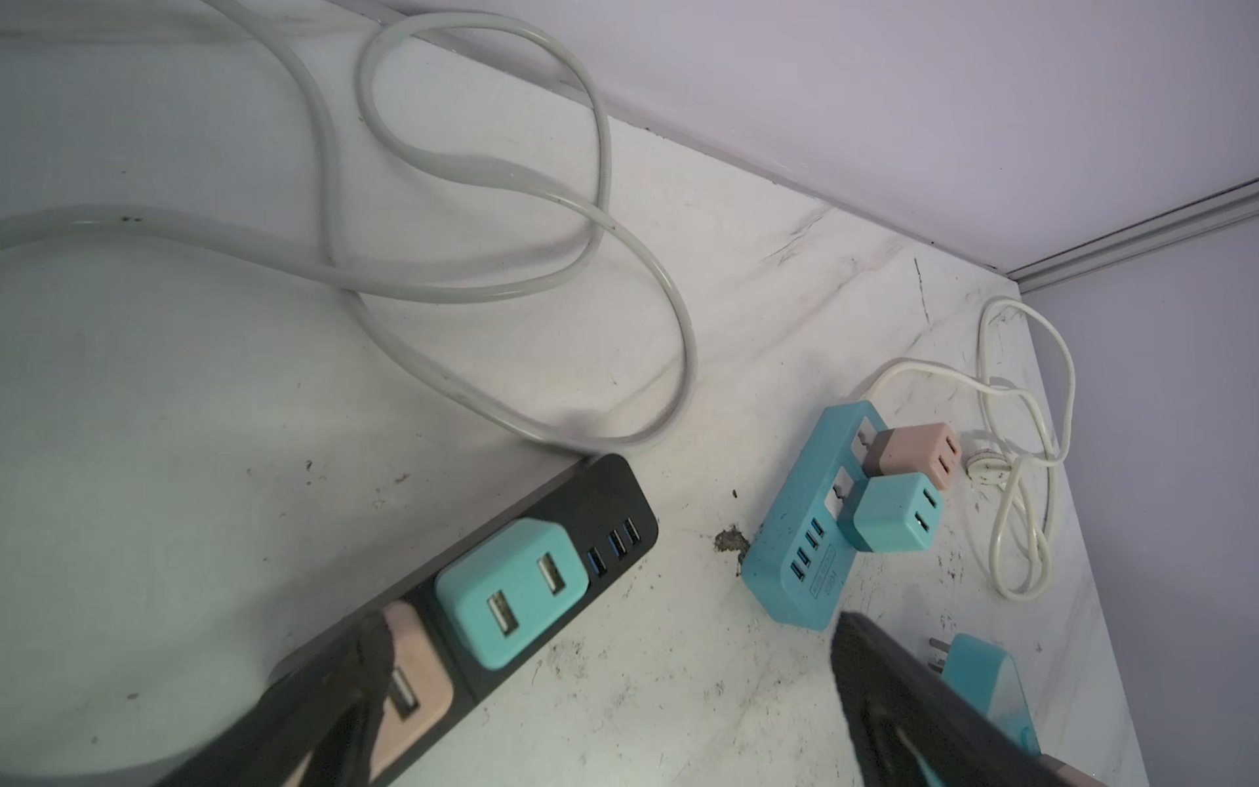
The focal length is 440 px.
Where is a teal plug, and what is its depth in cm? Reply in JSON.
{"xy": [509, 588], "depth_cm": 13.8}
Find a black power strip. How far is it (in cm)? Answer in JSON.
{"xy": [592, 498], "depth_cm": 20.7}
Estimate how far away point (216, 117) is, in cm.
19.0
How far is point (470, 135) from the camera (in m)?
0.25
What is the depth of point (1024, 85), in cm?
34.8
